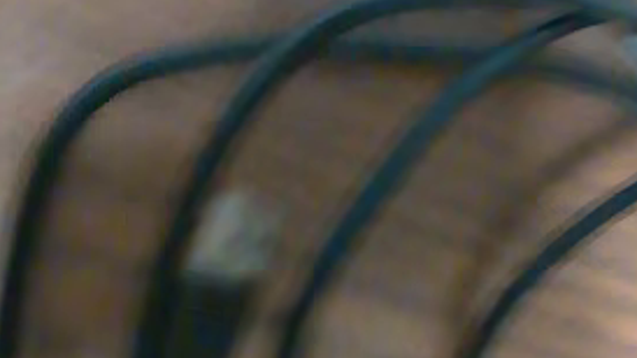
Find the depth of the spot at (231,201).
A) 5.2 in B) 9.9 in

A

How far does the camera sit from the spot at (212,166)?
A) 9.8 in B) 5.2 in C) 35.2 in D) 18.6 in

B

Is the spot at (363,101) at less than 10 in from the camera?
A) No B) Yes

B

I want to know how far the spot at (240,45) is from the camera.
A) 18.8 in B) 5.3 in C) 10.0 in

B

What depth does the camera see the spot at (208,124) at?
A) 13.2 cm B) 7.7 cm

A

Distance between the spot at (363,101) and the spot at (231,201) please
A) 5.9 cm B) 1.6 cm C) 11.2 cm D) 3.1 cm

D

